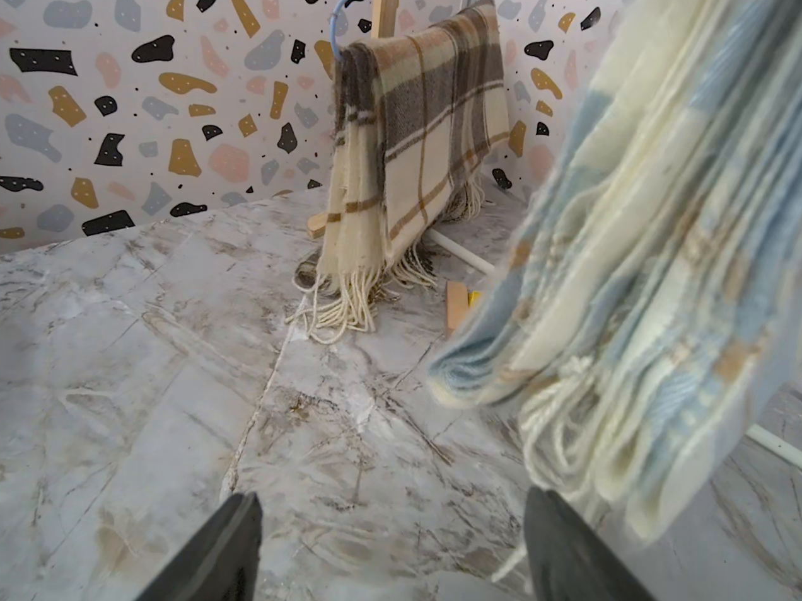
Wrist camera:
**Question:** gripper pushed 840 mm where it points... still short of the brown plaid scarf at (421,138)?
**Answer:** nope

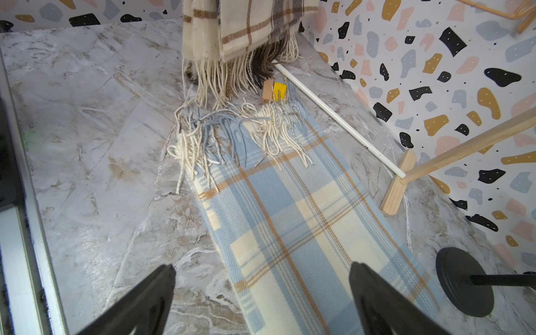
**Question:** gripper pushed 700 mm where it points... still short of the small yellow block at (279,90)?
**Answer:** nope

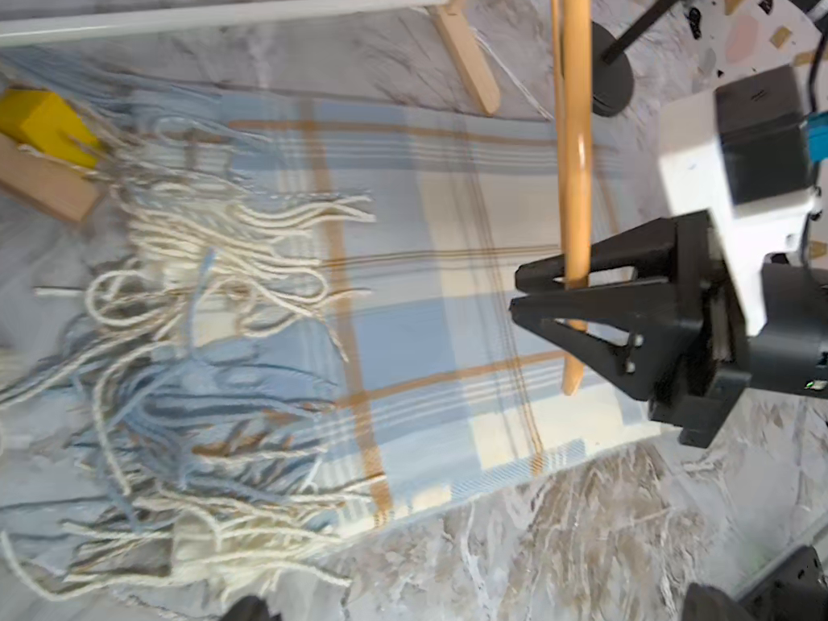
**Question:** gripper pushed 400 mm where it points... still short of the yellow block at (38,123)?
**Answer:** nope

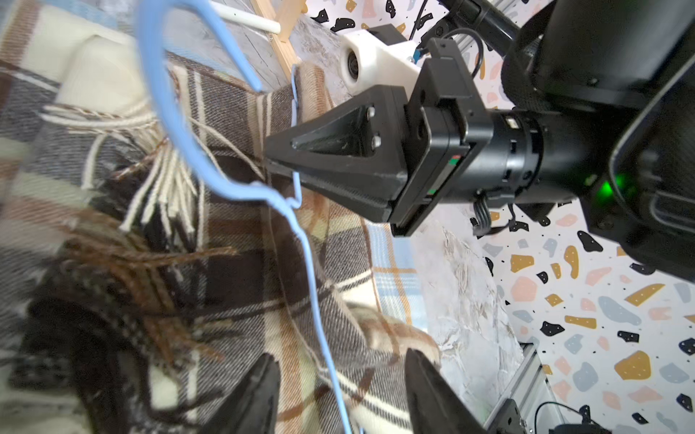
**Question:** gripper pushed 140 mm where it points... still short of the scarf at (244,300)?
**Answer:** nope

